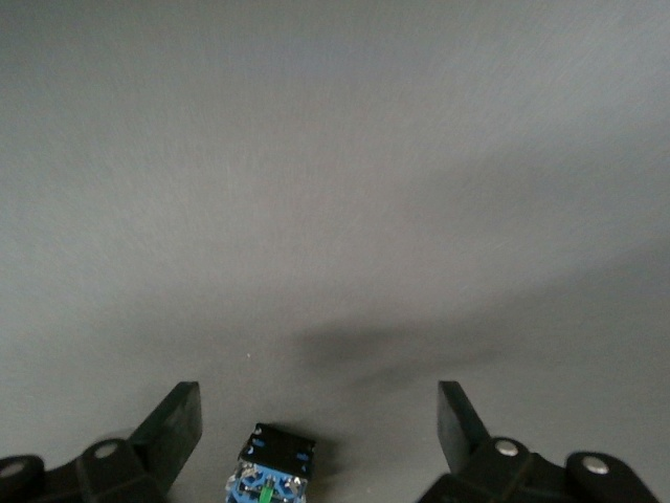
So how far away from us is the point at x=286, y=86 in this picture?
18.0 centimeters

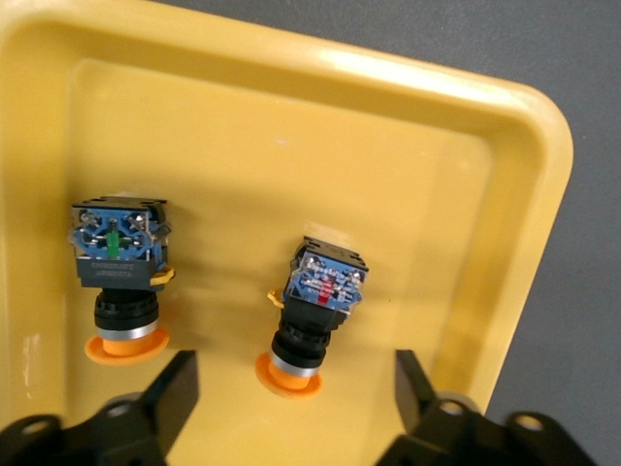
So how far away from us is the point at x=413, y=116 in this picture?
18.5 centimeters

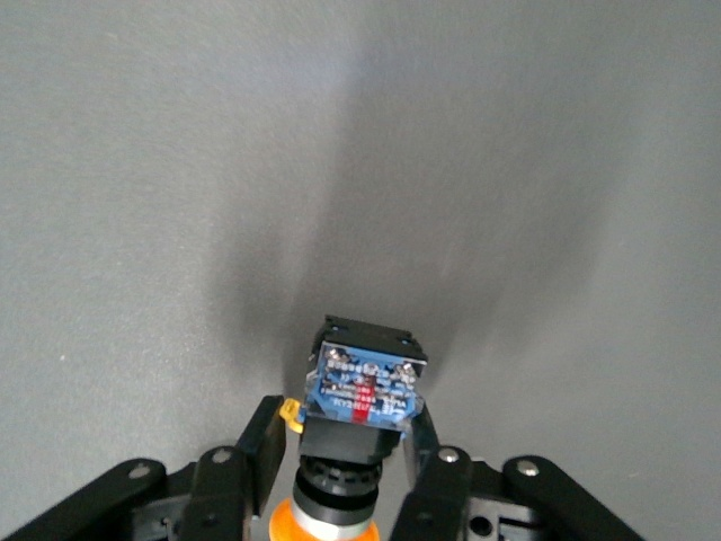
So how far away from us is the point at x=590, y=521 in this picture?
9.0 centimeters

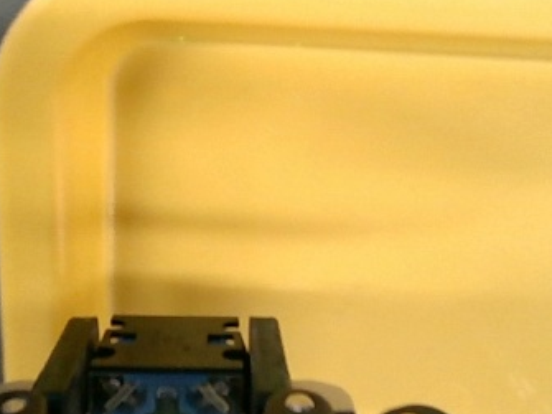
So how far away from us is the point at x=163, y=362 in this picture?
14.0 centimeters

